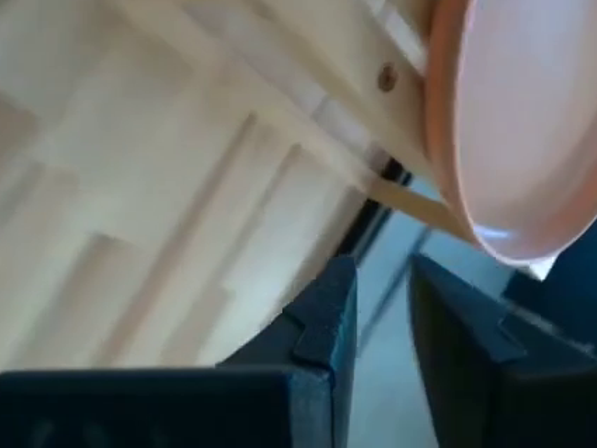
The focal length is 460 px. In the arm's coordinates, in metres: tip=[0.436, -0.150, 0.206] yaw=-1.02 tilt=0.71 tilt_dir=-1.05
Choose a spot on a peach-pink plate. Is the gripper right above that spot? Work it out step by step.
Peach-pink plate: at (549, 97)
Spot straight below the gripper: (125, 124)
Gap right in the image ≈ 0.147 m
Gap up in the image ≈ 0.021 m
Image right, in the arm's axes = (cos(yaw), sin(yaw)) = (cos(-1.02), sin(-1.02)) = (0.523, -0.852)
Image up, in the arm's axes = (-sin(yaw), cos(yaw)) = (0.852, 0.523)
Move = gap right × image right + gap up × image up = 0.147 × (0.523, -0.852) + 0.021 × (0.852, 0.523) = (0.095, -0.114) m
Target = tip + move = (0.436, -0.150) + (0.095, -0.114) = (0.531, -0.264) m
Length of the move = √(0.095² + (-0.114)²) = 0.148 m
Lined up (within 0.02 m)? 0.148 ≥ 0.02, so no
